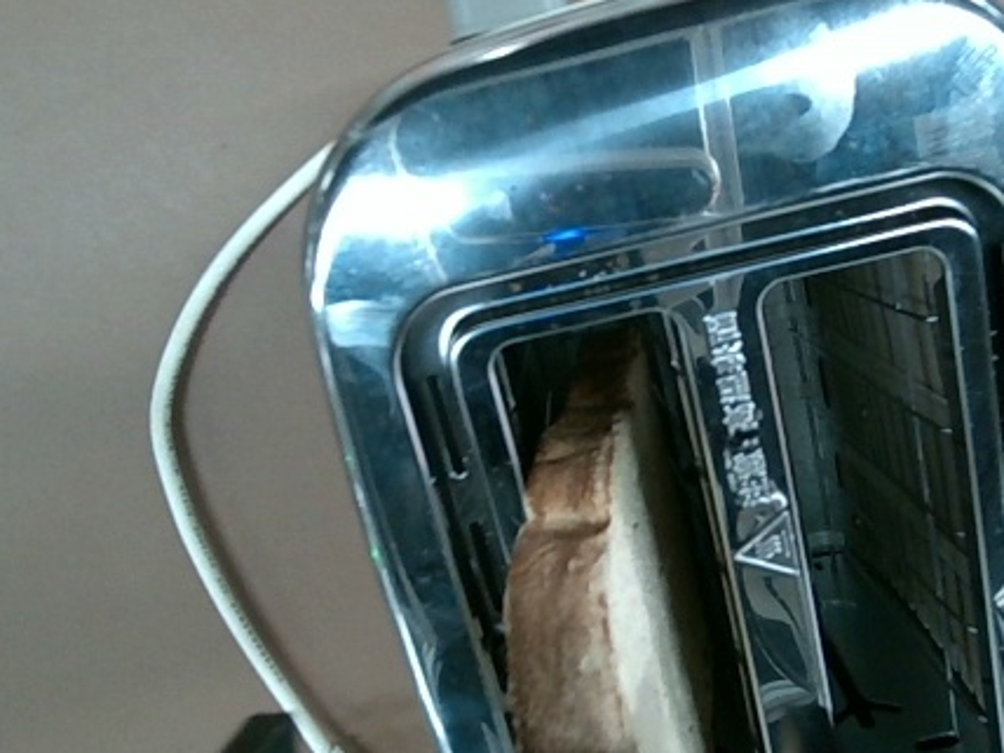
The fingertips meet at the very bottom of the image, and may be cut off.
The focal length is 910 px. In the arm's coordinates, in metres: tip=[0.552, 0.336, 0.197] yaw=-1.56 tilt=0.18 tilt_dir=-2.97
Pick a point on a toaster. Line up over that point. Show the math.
Toaster: pixel (798, 172)
Where the gripper would land: (543, 738)
Offset right in the picture ≈ 0.049 m
Offset up in the picture ≈ 0.097 m
Picture right, in the arm's axes = (cos(yaw), sin(yaw)) = (cos(-1.56), sin(-1.56)) = (0.011, -1.000)
Picture up, in the arm's axes = (-sin(yaw), cos(yaw)) = (1.000, 0.011)
Move = offset right · picture right + offset up · picture up = 0.049 · (0.011, -1.000) + 0.097 · (1.000, 0.011) = (0.098, -0.048) m
New position = tip + move = (0.552, 0.336) + (0.098, -0.048) = (0.650, 0.288) m
Distance to move = √(0.098² + (-0.048)²) = 0.109 m
Lined up already (within 0.02 m)? 0.109 ≥ 0.02, so no
